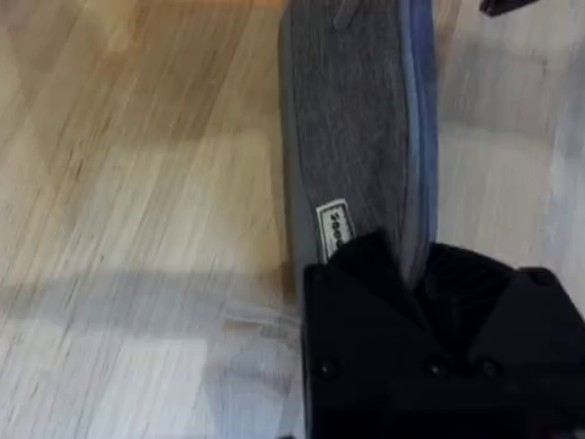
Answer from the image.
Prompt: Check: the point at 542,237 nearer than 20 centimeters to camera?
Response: nope

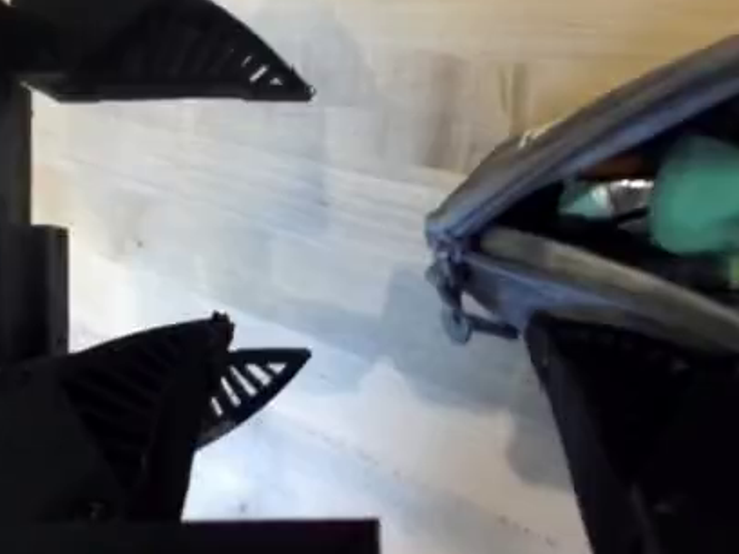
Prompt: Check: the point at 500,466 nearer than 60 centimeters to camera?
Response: yep

